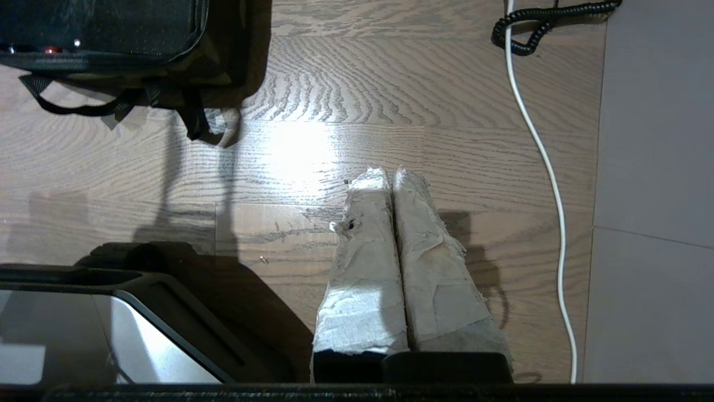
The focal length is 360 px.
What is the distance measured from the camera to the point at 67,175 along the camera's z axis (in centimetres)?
56.8

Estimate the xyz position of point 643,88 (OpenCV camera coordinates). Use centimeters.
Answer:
(37.1, -15.1, 46.8)

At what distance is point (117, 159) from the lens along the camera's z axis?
56.5 centimetres

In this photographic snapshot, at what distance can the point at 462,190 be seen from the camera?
56.2 centimetres

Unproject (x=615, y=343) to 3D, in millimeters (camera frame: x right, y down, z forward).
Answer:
(364, 199, 510)

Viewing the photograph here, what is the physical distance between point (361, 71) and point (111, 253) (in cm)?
43.3

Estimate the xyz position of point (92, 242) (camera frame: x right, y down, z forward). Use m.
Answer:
(-0.427, 0.062, 0.573)

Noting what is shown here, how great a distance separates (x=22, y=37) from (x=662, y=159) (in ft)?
2.514

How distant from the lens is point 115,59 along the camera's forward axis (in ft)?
1.326

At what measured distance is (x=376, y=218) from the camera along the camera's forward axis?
0.094 metres

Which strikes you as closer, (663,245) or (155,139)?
(663,245)

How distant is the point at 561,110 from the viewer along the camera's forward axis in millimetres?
554

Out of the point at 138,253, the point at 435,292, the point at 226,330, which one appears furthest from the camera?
the point at 138,253

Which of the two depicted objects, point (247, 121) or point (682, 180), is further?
point (247, 121)

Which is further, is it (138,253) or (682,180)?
(138,253)

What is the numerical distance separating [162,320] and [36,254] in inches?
16.65

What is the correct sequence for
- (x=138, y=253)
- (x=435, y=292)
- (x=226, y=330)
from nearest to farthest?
(x=435, y=292), (x=226, y=330), (x=138, y=253)

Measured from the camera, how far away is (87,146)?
565 mm

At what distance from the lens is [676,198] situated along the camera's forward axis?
1.362 feet

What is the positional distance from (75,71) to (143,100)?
0.143m

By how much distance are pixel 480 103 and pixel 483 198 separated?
14.6 centimetres

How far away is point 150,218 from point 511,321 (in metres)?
0.596

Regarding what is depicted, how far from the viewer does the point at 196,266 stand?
573mm
